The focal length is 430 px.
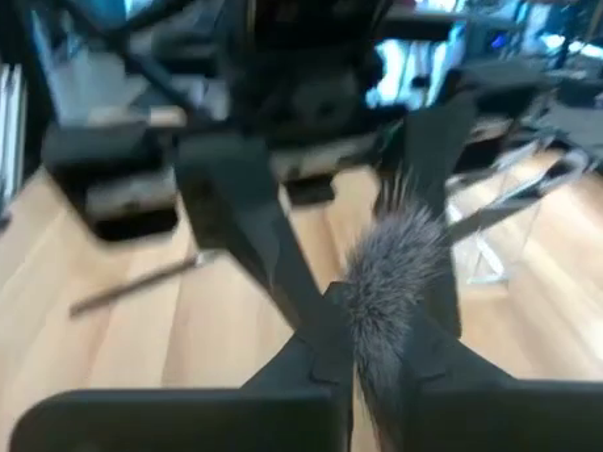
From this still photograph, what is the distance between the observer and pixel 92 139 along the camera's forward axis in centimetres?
13.7

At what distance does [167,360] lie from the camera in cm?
28.6

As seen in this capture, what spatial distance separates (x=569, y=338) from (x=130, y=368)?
1.030 feet

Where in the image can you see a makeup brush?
(393, 287)

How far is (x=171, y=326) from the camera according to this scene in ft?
1.025

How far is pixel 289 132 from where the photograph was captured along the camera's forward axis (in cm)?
16.4

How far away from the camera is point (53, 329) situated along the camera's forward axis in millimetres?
308

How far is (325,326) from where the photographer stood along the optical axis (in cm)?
7.8

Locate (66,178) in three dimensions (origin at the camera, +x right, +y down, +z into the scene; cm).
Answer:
(-7.7, -1.6, 14.2)

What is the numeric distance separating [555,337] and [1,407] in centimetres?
37.2

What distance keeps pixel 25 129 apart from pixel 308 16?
477mm

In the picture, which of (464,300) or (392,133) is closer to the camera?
(392,133)

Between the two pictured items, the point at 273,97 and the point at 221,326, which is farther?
the point at 221,326

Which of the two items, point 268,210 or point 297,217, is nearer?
point 268,210

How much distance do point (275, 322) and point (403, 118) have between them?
205mm

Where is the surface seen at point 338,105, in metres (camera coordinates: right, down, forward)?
(0.014, -0.047, 0.166)

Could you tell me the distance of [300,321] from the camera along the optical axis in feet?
0.407

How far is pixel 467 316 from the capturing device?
32.8cm
